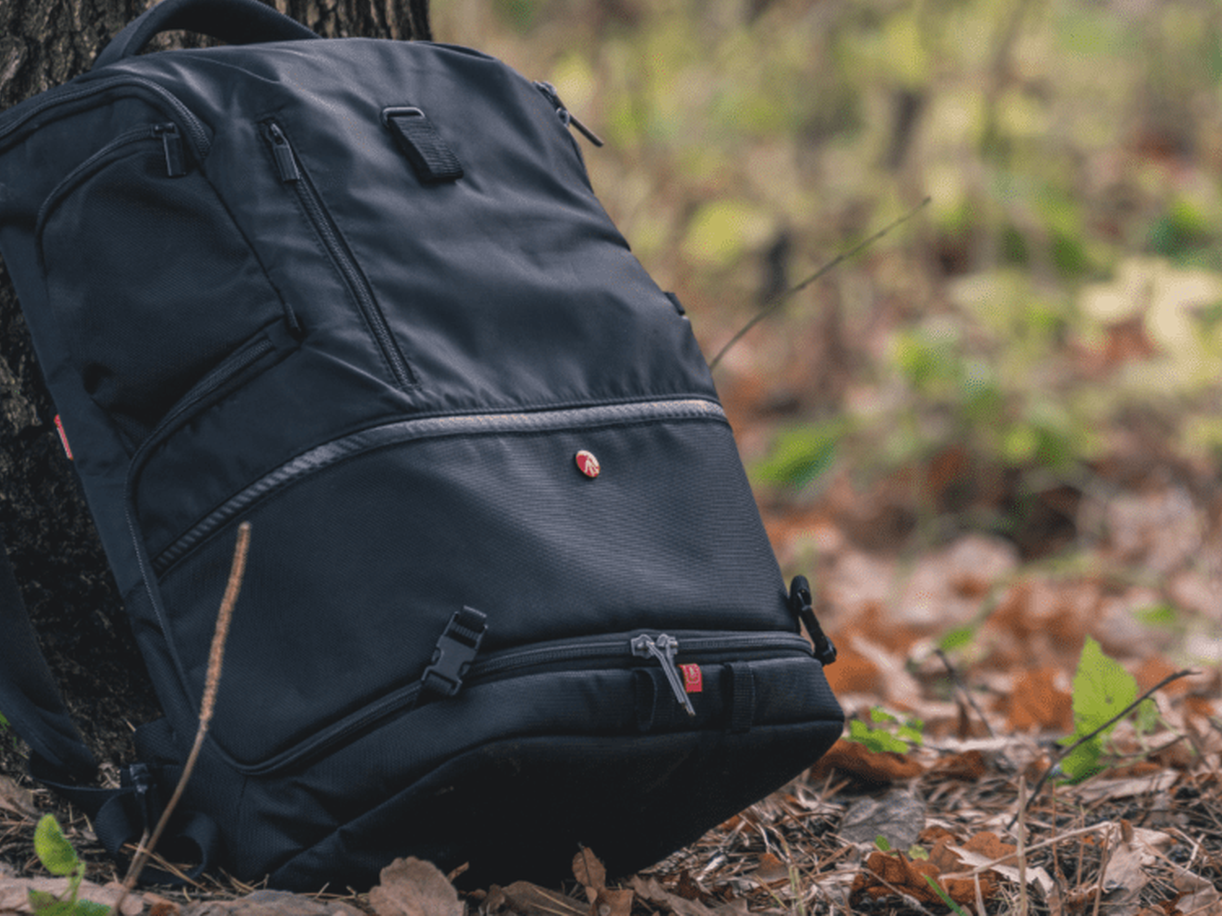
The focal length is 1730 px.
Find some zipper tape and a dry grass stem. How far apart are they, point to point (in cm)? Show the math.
Zipper tape: at (438, 430), depth ≈ 81.5 cm
Dry grass stem: at (200, 716), depth ≈ 78.8 cm
Offset in the image plane ≈ 16.6 cm
Depth offset = 81.5 − 78.8 = 2.7 cm
Distance = √(offset in the image plane² + depth offset²) = √(16.6² + 2.7²) = 16.8 cm
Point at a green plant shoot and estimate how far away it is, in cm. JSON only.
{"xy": [1094, 708], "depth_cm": 98.7}
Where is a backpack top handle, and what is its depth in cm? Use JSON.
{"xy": [204, 21], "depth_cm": 92.0}
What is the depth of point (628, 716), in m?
0.80
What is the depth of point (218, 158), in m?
0.82
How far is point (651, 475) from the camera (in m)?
0.88
